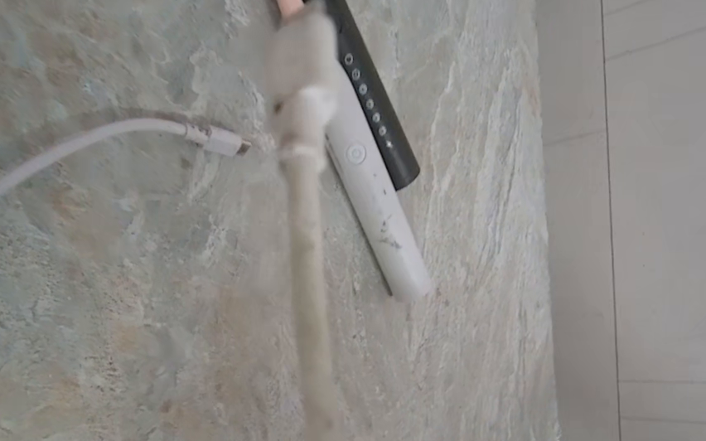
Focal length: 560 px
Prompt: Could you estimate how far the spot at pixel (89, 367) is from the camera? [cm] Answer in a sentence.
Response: From the viewpoint of this photo, the spot at pixel (89, 367) is 18.8cm away.

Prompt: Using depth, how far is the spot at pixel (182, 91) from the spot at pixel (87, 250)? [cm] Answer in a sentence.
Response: As the crow flies, the spot at pixel (182, 91) to the spot at pixel (87, 250) is 7.5cm.

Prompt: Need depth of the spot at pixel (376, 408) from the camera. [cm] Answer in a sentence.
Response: From where the picture was taken, the spot at pixel (376, 408) is about 31.0cm away.

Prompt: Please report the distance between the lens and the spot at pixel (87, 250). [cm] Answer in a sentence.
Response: From where the picture was taken, the spot at pixel (87, 250) is about 19.4cm away.

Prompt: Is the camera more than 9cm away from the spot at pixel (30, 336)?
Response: yep

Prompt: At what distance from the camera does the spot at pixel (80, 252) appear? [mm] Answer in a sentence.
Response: The estimated depth of the spot at pixel (80, 252) from the camera is 193mm.

